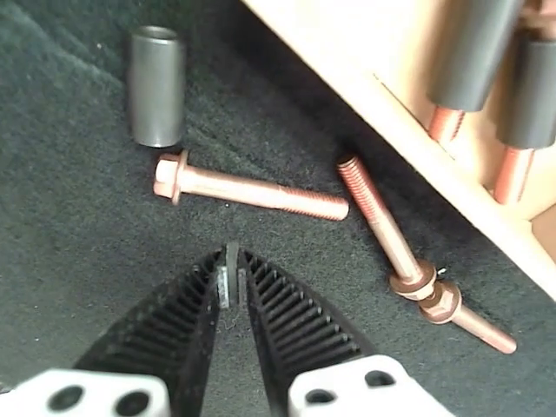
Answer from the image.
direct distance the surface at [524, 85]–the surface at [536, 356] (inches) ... 5.7
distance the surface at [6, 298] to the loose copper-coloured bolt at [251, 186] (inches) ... 5.7
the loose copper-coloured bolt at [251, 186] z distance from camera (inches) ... 5.6
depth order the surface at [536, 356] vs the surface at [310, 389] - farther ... surface at [536, 356]
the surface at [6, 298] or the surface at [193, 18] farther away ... surface at [6, 298]
